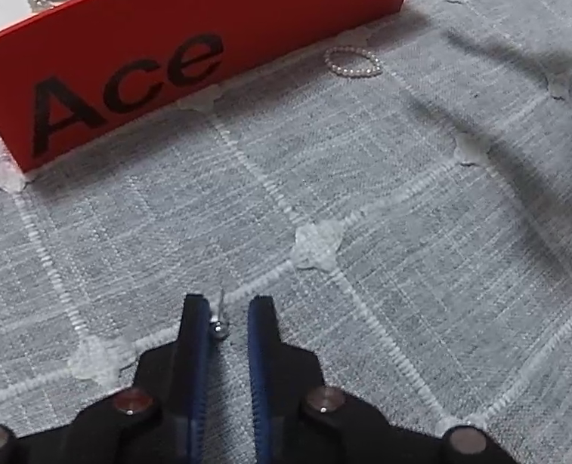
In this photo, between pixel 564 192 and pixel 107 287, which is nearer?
pixel 107 287

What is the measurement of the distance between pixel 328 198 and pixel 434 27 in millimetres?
109

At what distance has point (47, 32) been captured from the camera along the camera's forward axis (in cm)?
9.8

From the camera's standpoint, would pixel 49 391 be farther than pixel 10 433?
Yes

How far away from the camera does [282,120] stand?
15.6 cm

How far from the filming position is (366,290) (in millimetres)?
132

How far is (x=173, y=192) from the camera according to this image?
13.9 cm

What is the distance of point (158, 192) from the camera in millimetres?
138

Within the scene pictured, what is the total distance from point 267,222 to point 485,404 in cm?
8.5

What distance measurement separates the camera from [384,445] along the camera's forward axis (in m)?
0.069

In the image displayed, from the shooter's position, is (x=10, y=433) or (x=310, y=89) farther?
(x=310, y=89)

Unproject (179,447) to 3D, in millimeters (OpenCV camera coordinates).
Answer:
(-17, 37, 72)

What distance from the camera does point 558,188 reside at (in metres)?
0.156

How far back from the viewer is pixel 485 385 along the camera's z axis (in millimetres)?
122

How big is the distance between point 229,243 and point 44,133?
6.7 cm

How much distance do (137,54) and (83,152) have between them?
39 mm

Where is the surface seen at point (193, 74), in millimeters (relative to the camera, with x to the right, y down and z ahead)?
(-31, -54, 150)

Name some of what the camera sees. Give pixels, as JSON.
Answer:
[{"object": "small stud earring", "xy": [218, 324]}]
